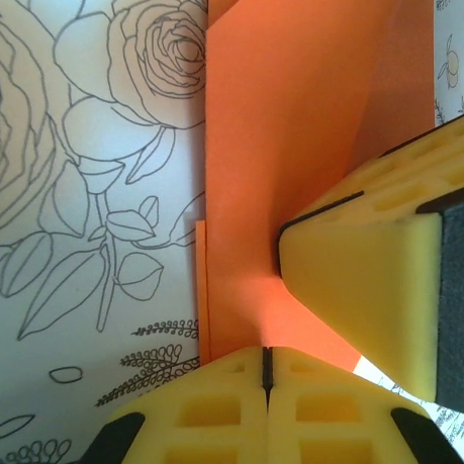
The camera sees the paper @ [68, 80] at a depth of 6.4 centimetres.
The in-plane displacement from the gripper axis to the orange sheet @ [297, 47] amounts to 0.7 centimetres to the right and 6.9 centimetres up.
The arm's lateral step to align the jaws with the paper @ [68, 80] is 3.3 centimetres to the left.
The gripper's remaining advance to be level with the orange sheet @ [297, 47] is 3.0 centimetres.
